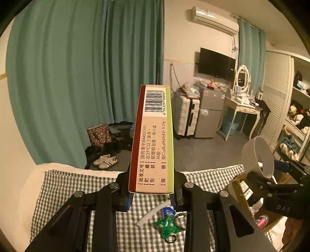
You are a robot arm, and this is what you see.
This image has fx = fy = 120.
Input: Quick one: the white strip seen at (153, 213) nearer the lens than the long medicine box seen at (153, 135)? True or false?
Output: false
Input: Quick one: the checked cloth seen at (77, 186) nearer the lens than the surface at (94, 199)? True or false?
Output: false
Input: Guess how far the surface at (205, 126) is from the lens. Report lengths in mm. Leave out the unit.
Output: 1658
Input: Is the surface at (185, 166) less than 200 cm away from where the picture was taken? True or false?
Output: true
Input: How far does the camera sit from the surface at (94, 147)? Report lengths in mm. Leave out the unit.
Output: 1373
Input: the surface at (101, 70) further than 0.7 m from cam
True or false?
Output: true
